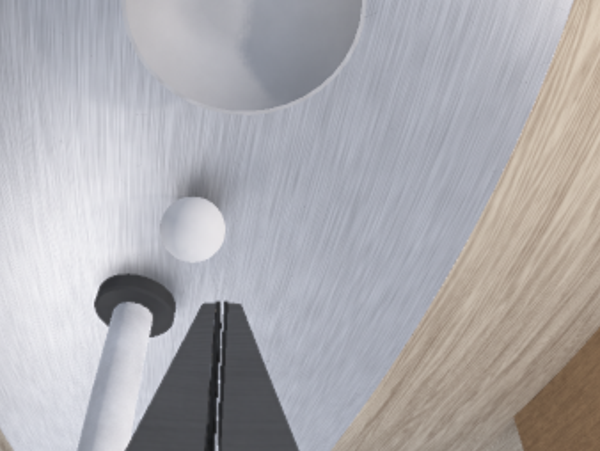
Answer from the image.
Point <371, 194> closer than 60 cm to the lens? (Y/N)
Y

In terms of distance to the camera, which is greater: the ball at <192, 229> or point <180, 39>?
ball at <192, 229>

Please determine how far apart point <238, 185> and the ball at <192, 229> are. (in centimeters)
6.2

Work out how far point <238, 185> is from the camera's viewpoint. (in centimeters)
41.0

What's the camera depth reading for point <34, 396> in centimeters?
65.7

